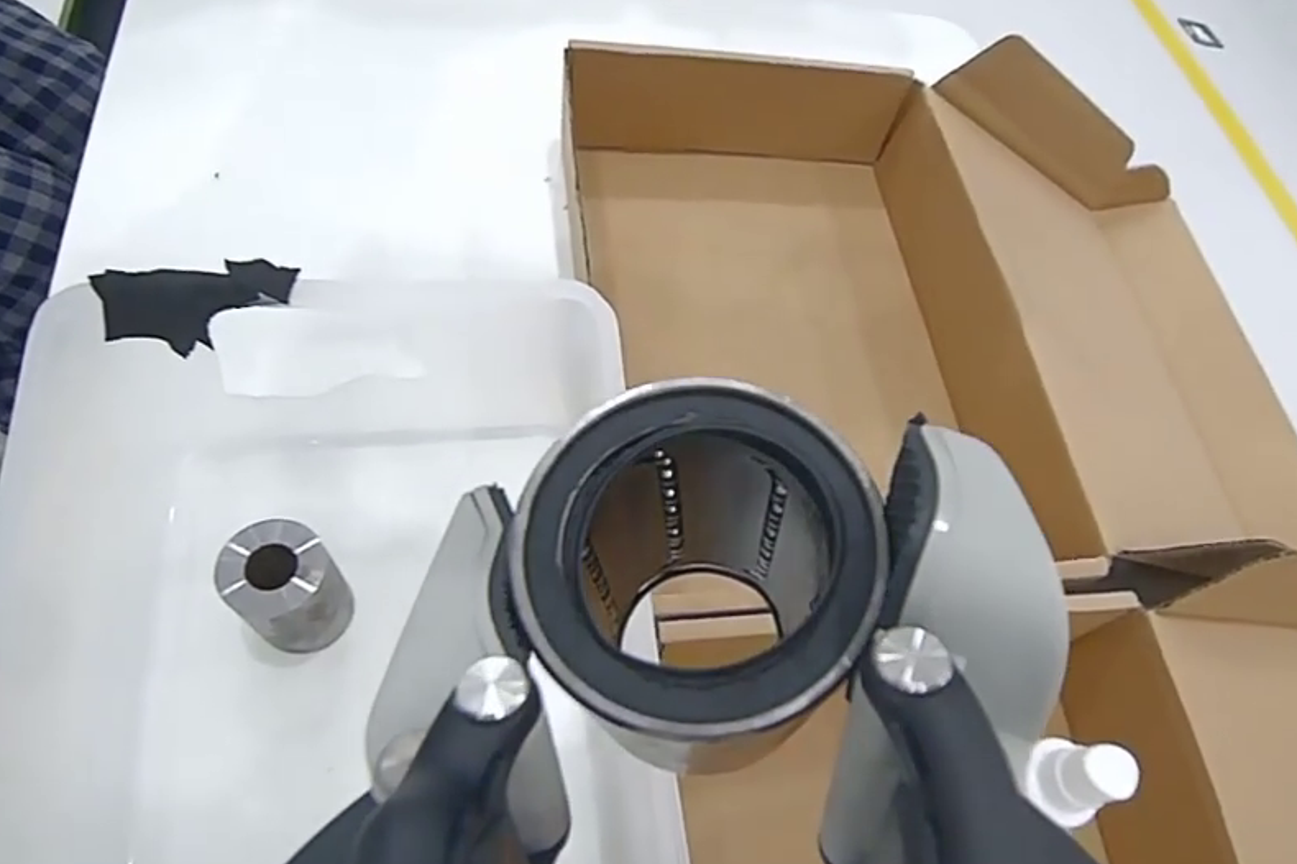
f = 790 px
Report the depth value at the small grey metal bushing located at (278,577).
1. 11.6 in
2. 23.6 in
1

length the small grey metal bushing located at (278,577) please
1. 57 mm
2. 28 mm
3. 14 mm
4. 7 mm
1

